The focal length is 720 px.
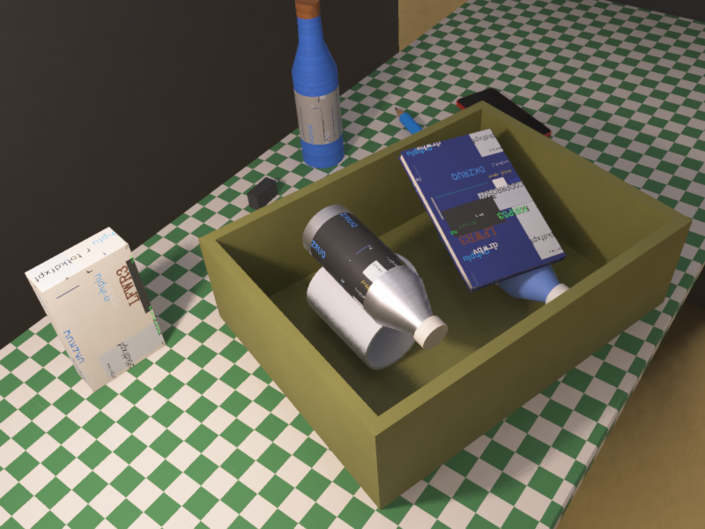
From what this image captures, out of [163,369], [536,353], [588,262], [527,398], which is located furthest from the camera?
[588,262]

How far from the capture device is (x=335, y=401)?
0.606 m

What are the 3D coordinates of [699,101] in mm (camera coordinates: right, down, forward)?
(522, -245, 1082)

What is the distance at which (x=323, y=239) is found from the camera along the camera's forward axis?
70.9 centimetres

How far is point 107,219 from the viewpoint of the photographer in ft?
3.955

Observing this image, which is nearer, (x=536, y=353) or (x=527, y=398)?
(x=536, y=353)

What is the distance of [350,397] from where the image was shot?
0.589m

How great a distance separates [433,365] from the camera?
29.66 inches

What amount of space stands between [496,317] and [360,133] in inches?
15.98

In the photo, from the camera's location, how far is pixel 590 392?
0.721 meters

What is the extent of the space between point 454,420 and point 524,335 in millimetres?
98

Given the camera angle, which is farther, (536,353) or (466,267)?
(466,267)

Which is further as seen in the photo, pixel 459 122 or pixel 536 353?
pixel 459 122

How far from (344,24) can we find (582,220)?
879 mm

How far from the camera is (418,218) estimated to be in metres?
0.924

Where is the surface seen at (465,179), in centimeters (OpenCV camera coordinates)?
(12.5, -9.4, 79.4)

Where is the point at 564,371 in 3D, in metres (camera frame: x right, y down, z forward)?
(0.216, 0.109, 0.733)

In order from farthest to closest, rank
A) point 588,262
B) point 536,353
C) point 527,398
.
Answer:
1. point 588,262
2. point 527,398
3. point 536,353

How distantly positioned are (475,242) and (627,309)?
170 millimetres

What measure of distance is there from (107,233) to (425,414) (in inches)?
13.98

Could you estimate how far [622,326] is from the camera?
764mm

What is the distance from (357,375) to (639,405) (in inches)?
36.18

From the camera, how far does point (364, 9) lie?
1.563 m
